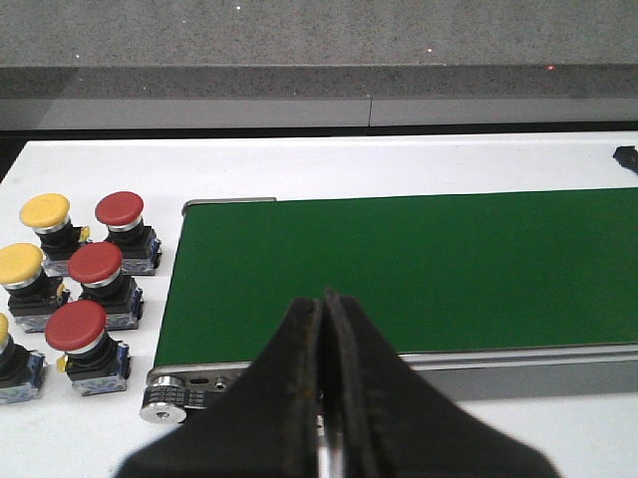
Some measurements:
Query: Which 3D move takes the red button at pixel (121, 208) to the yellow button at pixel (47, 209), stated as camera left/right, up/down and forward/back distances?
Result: Left: 6 centimeters, down: 0 centimeters, back: 0 centimeters.
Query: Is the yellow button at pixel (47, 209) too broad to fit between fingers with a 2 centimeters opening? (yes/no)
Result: Yes.
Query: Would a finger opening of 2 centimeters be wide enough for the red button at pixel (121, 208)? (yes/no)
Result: No.
